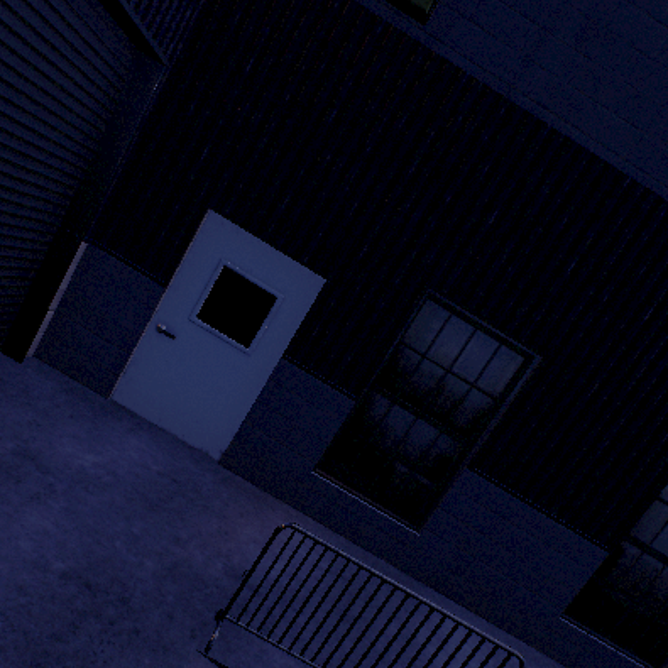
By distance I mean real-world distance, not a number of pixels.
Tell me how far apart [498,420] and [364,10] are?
14.9ft

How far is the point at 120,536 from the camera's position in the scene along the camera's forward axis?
12.8ft

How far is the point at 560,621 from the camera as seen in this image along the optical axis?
6.43m

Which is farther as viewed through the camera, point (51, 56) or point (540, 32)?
point (540, 32)

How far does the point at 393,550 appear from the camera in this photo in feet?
20.8

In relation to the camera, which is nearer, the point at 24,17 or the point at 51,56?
the point at 24,17

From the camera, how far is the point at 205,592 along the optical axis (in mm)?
3862

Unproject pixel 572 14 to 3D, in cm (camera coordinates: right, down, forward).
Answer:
(234, -311, 595)

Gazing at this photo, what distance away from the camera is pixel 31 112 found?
4388 millimetres

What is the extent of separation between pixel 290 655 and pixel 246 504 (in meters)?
2.08

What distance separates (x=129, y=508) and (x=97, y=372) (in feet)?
7.57

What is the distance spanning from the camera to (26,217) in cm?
500

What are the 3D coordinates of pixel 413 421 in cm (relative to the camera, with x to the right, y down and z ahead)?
(92, 108, 638)

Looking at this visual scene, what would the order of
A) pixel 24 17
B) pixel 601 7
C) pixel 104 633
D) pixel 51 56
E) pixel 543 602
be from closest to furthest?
pixel 104 633 < pixel 24 17 < pixel 51 56 < pixel 601 7 < pixel 543 602

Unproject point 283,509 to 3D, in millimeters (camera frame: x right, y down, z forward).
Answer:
(-601, 2075, 6077)

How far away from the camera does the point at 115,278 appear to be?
6.06m

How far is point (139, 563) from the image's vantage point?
3739 millimetres

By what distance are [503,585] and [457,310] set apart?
132 inches

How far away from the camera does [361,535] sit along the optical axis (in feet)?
20.7

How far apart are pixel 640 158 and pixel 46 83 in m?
5.68

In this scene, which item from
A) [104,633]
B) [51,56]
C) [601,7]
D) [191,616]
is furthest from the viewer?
[601,7]

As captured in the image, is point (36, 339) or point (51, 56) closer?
point (51, 56)

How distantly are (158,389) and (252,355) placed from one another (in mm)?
1208
